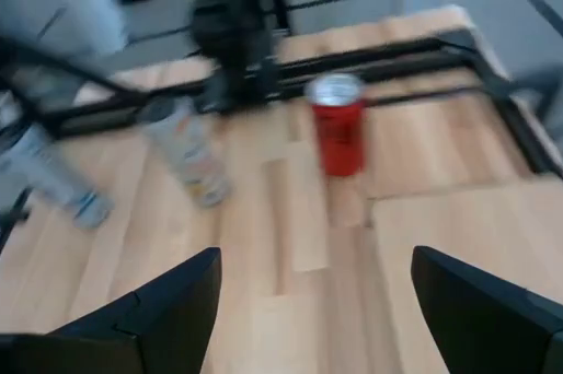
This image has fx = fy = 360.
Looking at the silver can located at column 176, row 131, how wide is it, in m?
Approximately 0.059 m.
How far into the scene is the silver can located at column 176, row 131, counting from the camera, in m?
Approximately 0.378 m.
